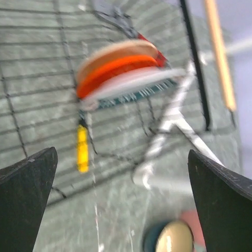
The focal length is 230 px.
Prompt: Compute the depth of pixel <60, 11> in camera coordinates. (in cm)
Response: About 43.4 cm

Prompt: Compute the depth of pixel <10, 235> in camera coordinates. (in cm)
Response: About 9.4 cm

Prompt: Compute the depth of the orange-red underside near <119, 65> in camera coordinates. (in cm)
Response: About 33.2 cm

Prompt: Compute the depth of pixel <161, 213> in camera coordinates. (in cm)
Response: About 54.7 cm

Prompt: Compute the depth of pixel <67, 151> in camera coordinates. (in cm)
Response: About 41.9 cm

